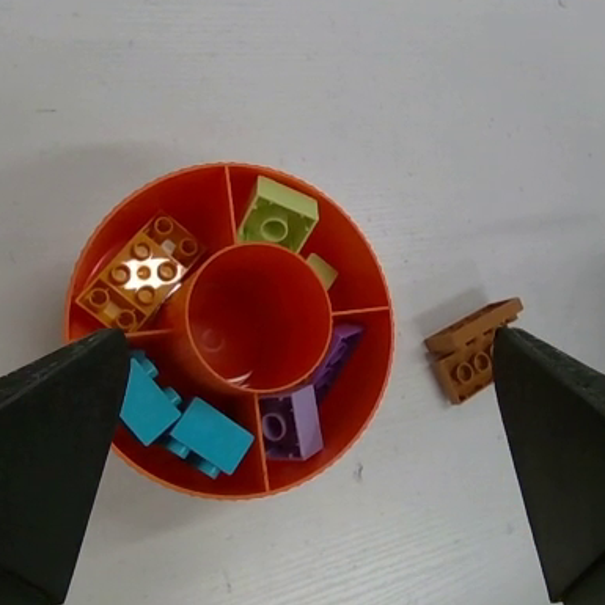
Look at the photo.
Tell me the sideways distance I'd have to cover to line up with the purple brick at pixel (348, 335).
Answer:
1.5 centimetres to the right
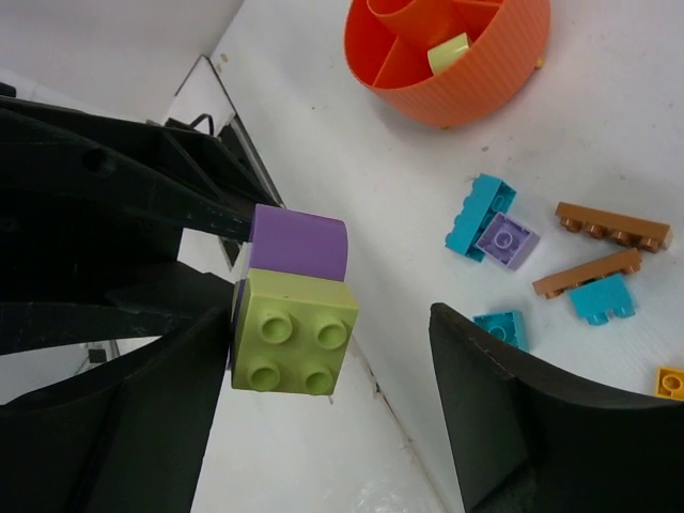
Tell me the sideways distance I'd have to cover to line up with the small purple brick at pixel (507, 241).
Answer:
12.9 centimetres to the right
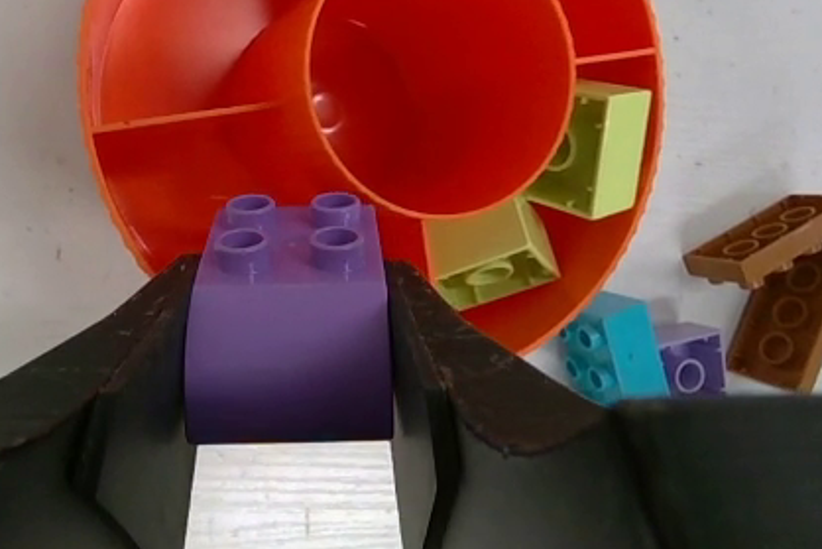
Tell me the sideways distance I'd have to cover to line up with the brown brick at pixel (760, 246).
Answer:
17.9 centimetres to the right
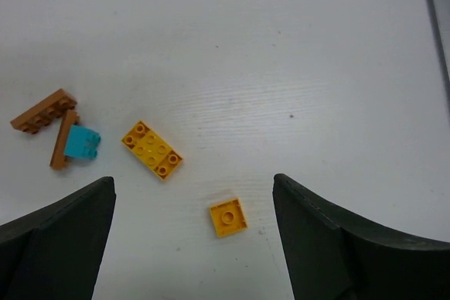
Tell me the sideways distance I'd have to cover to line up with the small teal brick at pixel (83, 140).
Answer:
11.7 centimetres to the left
